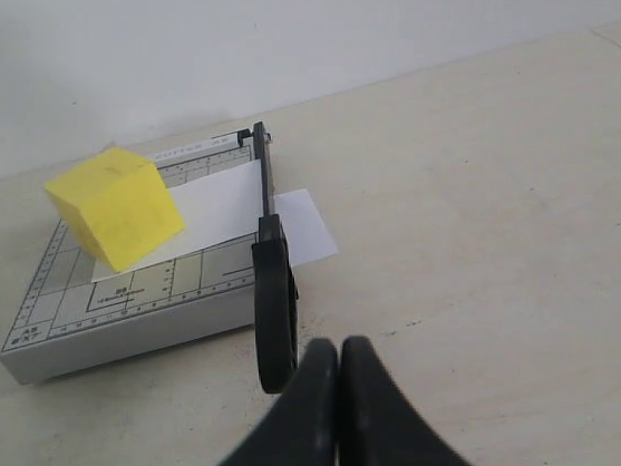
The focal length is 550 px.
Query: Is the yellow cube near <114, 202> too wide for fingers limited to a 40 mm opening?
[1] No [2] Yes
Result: 2
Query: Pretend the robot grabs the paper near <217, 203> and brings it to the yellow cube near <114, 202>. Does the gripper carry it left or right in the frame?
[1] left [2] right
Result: 1
